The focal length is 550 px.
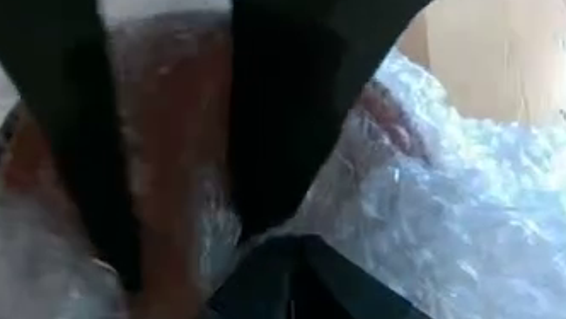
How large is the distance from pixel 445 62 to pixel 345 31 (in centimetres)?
17.6

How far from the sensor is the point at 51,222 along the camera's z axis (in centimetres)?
10.2

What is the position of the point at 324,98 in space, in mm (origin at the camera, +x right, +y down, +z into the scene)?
(6, -9, 84)

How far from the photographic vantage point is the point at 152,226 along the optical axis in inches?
3.91

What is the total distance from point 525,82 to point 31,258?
0.219 metres

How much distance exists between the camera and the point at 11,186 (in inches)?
4.03

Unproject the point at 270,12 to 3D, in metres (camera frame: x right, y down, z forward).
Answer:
(-0.002, -0.022, 0.084)

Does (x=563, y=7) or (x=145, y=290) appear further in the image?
(x=563, y=7)

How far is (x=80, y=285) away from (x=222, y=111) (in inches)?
1.65

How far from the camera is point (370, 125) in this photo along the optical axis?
0.379 ft

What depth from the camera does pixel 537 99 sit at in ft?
0.808

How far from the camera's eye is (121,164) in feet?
0.267

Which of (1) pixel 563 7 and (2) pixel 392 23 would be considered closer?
(2) pixel 392 23

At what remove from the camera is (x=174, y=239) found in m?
0.099

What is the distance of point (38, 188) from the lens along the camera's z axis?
0.103m

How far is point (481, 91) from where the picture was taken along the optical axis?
0.790 feet

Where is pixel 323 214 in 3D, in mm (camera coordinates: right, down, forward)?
(8, 11, 111)
